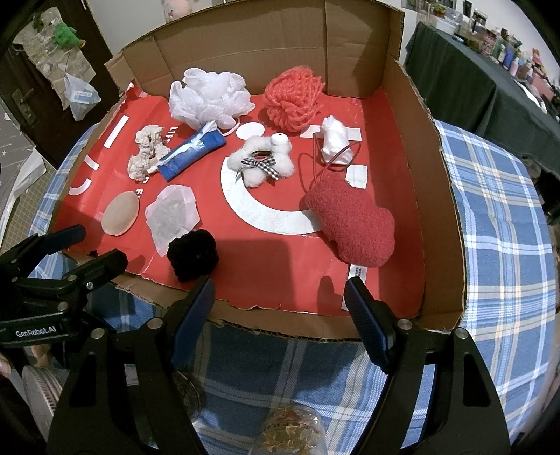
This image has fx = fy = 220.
If I'm looking through this camera, how far away is the blue tissue pack near column 193, row 154, in centimeters?
about 20.0cm
If I'm looking through this camera, how far away is the cardboard tray near column 434, row 196, in centimeters?
about 10.3cm
If I'm looking through this camera, how far away is the checked bow near column 263, row 161, in centimeters?
about 17.6cm
If I'm looking through this camera, how far away is the white sachet near column 173, row 214, in centimeters?
about 16.9cm
